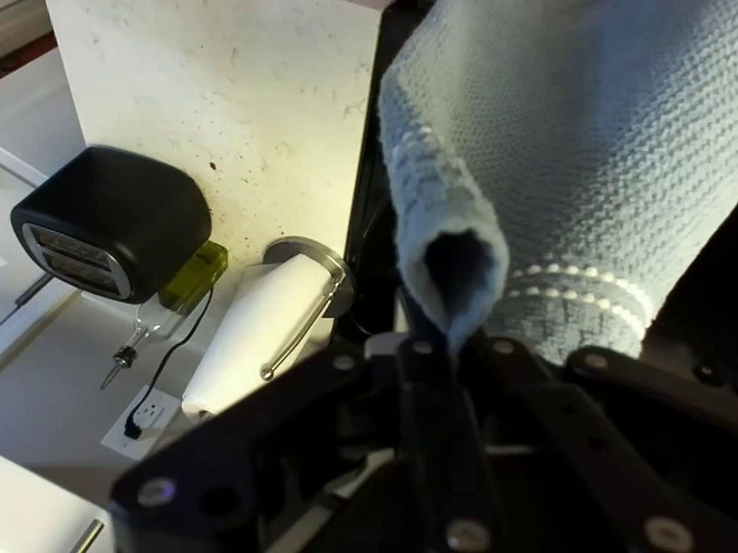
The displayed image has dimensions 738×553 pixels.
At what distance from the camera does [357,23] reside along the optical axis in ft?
2.009

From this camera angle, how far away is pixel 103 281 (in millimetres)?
816

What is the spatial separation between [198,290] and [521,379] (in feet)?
2.848

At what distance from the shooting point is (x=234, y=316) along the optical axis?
815 millimetres

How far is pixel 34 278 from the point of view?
3.478ft

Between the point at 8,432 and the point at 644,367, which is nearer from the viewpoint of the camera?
the point at 644,367

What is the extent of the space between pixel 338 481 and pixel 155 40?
75.2cm

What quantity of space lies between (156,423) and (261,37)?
2.044 ft

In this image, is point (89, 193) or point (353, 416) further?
point (89, 193)

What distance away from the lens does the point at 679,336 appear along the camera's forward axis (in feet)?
3.315

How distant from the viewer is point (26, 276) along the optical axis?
41.74 inches

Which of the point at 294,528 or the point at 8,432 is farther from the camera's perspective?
the point at 8,432

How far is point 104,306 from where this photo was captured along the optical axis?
3.445 feet

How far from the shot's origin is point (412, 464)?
0.085 metres

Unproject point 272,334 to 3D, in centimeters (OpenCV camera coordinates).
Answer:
(-13.7, 8.2, 78.9)

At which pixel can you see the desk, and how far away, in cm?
(245, 92), 72.7 cm

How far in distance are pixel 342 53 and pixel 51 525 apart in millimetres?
571

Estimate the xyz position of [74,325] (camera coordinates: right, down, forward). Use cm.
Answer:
(-54.8, 9.1, 101.5)
